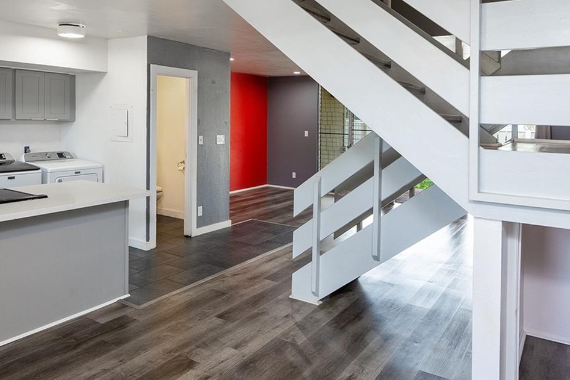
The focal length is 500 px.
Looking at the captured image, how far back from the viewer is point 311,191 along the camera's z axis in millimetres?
4061

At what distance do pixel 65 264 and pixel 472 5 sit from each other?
9.54 feet

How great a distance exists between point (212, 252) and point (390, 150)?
232 centimetres

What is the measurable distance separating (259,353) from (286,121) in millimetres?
7426

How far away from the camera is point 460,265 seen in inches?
206

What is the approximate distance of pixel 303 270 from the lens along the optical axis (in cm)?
410

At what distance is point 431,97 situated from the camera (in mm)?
4079

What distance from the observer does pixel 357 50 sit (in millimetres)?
3015

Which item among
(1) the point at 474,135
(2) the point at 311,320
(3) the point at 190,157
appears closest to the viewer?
(1) the point at 474,135

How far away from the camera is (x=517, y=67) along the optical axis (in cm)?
326

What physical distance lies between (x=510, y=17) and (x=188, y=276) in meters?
3.25

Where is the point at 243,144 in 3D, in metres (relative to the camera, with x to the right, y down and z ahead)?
(-0.83, -0.87, 9.71)

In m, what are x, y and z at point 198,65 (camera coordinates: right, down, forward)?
(-1.05, -1.50, 6.02)

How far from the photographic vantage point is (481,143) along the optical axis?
2.63m

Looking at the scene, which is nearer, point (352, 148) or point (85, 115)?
point (352, 148)

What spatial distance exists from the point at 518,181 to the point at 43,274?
286cm

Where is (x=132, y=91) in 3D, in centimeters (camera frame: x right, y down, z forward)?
(-169, -108, 541)

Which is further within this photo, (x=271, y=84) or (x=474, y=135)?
(x=271, y=84)

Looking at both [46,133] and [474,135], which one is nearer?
[474,135]

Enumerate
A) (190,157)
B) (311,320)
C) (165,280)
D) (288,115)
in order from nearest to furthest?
(311,320)
(165,280)
(190,157)
(288,115)

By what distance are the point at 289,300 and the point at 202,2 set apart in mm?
2432

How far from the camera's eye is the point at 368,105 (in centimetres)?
286

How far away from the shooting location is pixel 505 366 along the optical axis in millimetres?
2592
